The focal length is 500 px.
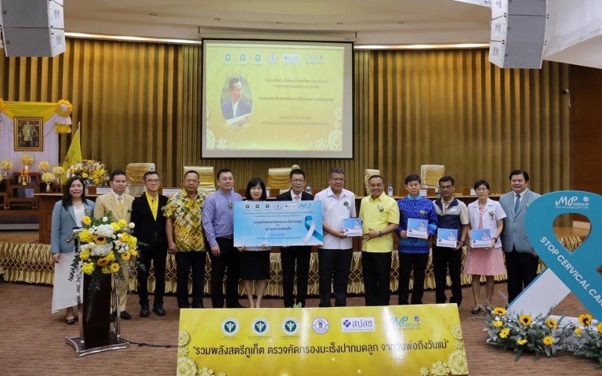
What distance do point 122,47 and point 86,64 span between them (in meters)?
0.77

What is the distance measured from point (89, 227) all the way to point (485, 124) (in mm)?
8768

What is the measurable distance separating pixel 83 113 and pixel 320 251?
711 cm

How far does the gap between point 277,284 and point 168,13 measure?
226 inches

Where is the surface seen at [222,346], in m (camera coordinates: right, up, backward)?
(-0.46, -0.94, -2.94)

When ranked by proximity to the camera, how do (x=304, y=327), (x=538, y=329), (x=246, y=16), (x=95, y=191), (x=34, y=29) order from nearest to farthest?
(x=304, y=327), (x=538, y=329), (x=34, y=29), (x=95, y=191), (x=246, y=16)

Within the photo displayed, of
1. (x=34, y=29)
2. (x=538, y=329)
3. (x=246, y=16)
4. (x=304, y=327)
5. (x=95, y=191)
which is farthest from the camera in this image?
(x=246, y=16)

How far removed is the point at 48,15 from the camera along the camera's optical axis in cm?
524

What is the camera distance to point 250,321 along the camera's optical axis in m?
3.00

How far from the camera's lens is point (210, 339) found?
294cm

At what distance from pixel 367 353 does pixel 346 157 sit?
6.96 metres

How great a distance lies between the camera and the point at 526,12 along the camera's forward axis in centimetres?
554

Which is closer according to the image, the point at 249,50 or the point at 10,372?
the point at 10,372

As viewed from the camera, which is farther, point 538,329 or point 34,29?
point 34,29

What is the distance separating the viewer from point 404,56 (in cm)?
1030

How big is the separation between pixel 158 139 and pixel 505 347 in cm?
790

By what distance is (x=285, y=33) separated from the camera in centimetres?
958

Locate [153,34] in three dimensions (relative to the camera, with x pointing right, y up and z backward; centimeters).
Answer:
(-280, 290, -943)

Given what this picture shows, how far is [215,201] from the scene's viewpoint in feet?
14.5

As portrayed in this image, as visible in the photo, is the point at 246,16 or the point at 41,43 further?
the point at 246,16

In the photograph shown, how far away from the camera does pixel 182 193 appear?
4.59 m

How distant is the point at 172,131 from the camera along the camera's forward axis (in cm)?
992

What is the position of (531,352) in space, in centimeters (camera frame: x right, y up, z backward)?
(166, -119, -358)
